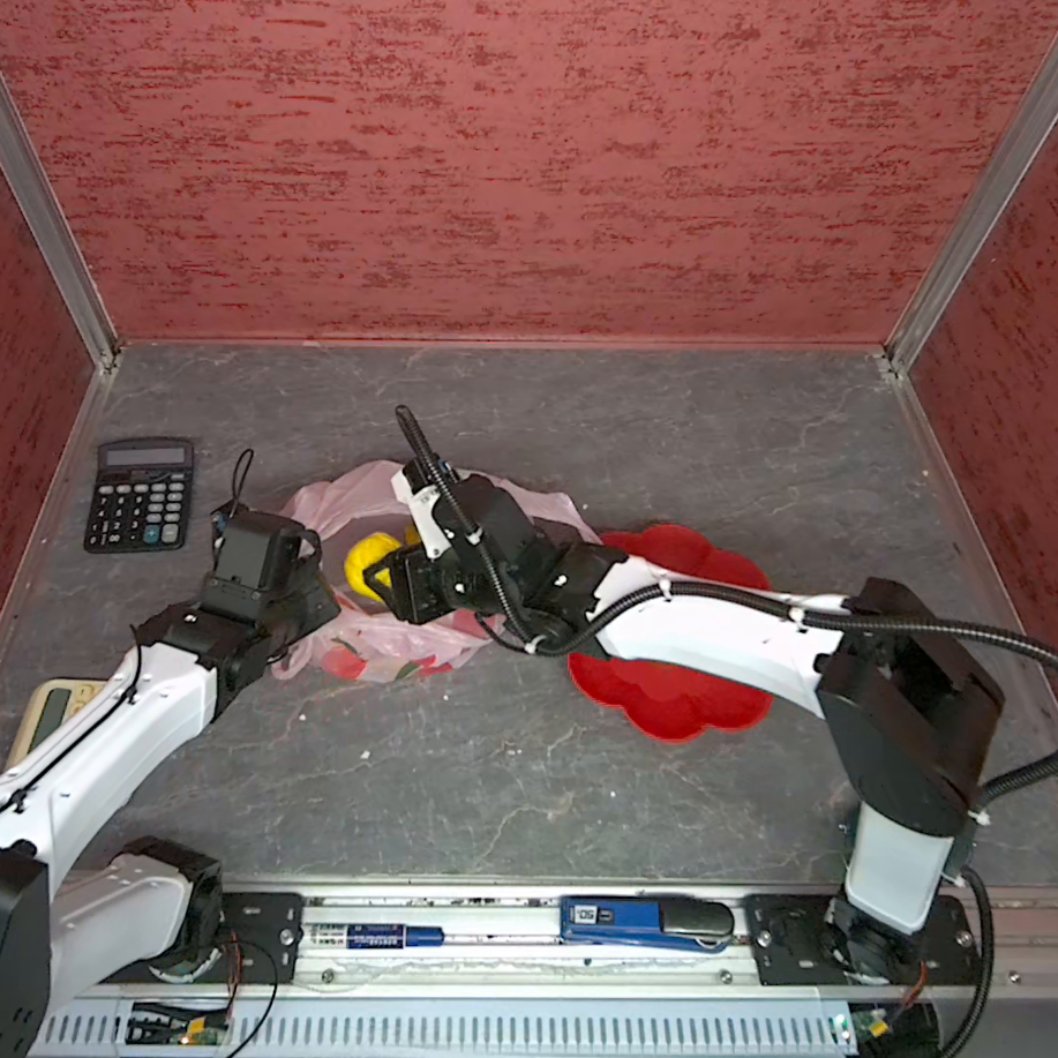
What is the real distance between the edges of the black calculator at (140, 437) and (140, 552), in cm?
15.9
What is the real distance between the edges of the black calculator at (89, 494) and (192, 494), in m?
0.129
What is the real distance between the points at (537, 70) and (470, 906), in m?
0.866
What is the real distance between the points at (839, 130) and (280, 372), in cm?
79.5
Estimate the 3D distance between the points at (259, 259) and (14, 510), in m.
0.449
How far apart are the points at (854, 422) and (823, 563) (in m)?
0.246
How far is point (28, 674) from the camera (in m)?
0.916
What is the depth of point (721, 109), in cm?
97.6
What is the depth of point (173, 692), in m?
0.558
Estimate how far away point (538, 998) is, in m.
0.734
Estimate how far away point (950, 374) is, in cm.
117.4
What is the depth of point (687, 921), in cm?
71.9
